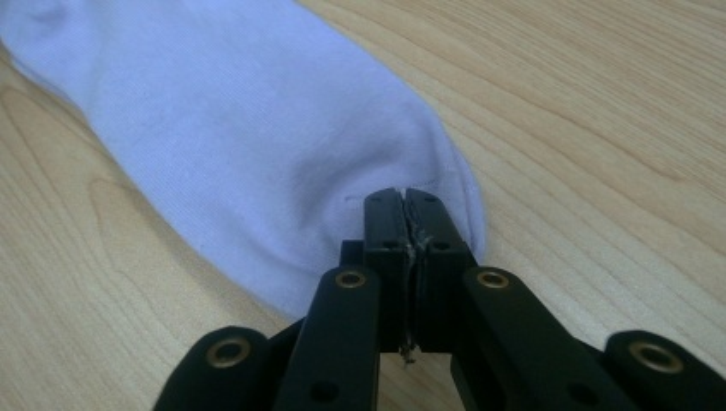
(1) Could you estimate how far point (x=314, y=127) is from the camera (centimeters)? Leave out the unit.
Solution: 10.7
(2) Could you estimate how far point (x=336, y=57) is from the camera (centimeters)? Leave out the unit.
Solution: 12.0
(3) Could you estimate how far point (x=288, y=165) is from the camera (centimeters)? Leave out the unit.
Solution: 10.1
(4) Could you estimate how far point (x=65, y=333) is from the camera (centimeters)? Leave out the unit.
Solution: 10.7
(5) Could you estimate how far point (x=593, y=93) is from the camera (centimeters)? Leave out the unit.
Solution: 13.7
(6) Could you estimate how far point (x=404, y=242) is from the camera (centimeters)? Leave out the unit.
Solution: 7.8
